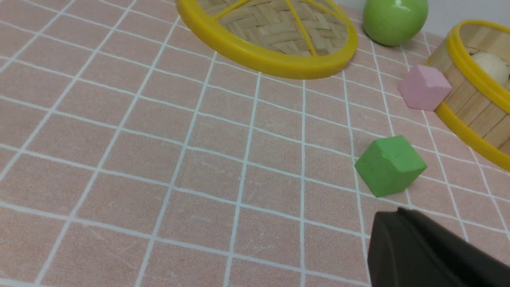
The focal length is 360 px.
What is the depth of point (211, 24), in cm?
34.1
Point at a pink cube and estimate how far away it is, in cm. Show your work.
Pixel: (424, 87)
Edge pixels: (407, 106), (439, 71)
Apparent size = sqrt((439 - 407)^2 + (106 - 71)^2) = 47 px
Actual size: about 5.2 cm
Distance = focal length * actual size / apparent size = 360 * 5.2 / 47 = 39.8 cm
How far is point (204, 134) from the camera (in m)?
0.273
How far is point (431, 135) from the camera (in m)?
0.375
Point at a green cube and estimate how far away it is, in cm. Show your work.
Pixel: (389, 165)
Edge pixels: (366, 184), (412, 146)
Apparent size = sqrt((412 - 366)^2 + (184 - 146)^2) = 60 px
Actual size: about 4.7 cm
Distance = focal length * actual size / apparent size = 360 * 4.7 / 60 = 28.2 cm
